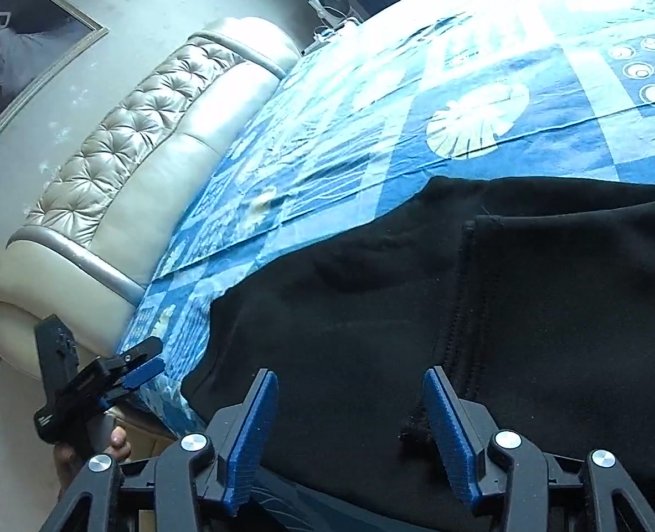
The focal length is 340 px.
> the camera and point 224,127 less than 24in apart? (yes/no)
No
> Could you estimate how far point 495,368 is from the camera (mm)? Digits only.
164
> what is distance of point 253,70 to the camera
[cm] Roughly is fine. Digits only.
145
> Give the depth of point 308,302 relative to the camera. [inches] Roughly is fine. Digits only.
12
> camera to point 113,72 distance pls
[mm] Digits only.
1251
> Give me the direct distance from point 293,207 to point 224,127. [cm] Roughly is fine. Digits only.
101
